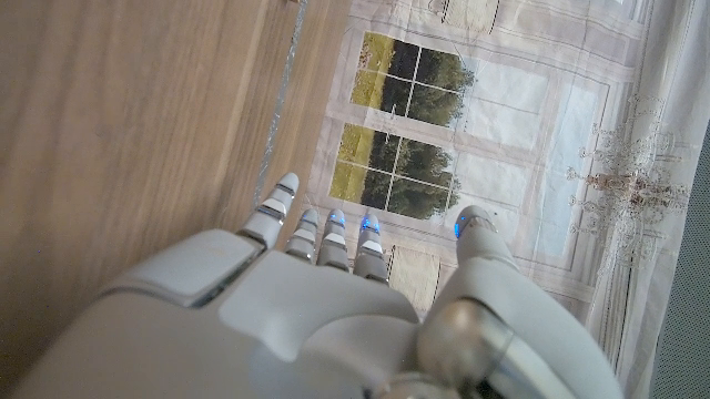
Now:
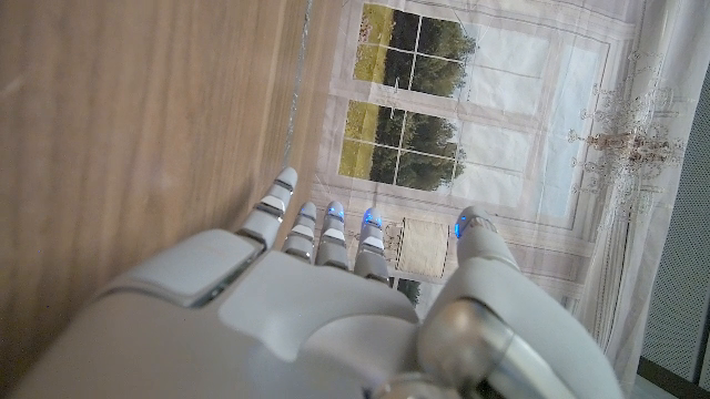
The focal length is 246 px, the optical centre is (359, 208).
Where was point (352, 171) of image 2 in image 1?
[343, 193]
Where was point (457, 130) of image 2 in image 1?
[453, 160]
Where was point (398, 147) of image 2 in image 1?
[392, 173]
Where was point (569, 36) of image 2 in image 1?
[568, 75]
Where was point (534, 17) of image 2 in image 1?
[532, 54]
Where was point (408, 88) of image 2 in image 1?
[405, 115]
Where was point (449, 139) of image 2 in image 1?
[444, 168]
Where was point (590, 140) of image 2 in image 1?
[590, 179]
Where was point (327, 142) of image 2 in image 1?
[320, 163]
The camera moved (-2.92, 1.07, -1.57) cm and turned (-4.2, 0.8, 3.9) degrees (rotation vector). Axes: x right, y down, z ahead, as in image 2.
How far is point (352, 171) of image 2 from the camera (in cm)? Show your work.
Same point in image 1: (343, 193)
Lens distortion: small
With the camera's turn undone = (343, 193) rotated by (4.2, -0.8, -3.9) degrees = (338, 176)
Disparity in x = 338 − 352 = -14 px
Pixels from centre = 338 − 359 = -21 px
Depth = (focal length × move right − pixels from centre × move ahead) / disparity = (246 × (-2.92) − (-21) × (-1.57)) / (-14) = (-718.32 − 32.97) / (-14) = -751.29 / (-14) = 53.7 cm
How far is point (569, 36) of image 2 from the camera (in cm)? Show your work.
Same point in image 1: (568, 75)
Lens distortion: small, but non-square pixels can throw off triangulation
Depth ≈ 54.0 cm
